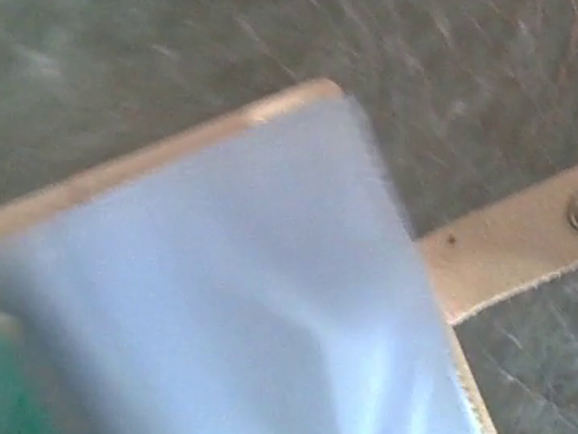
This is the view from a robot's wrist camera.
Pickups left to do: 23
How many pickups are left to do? 23 pickups
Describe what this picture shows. A blurry close-up of a tan holder with clear plastic sleeves and a strap, lying on a scuffed grey surface, with something green at the left edge.
How far is it from the card holder seen at (x=231, y=354) over to point (x=551, y=146) (centimetres)? Leave out the unit. 12.2
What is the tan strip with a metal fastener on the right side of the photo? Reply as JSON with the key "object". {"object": "strap"}
The card holder seen at (x=231, y=354) is how far from the camera (centimetres)? Leave out the unit. 11.4
Point (x=551, y=255) — depth (centimetres)? Leave out the unit. 16.8
whats closer to the camera point (x=551, y=146) or point (x=45, y=429) point (x=45, y=429)
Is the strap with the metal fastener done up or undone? Undone
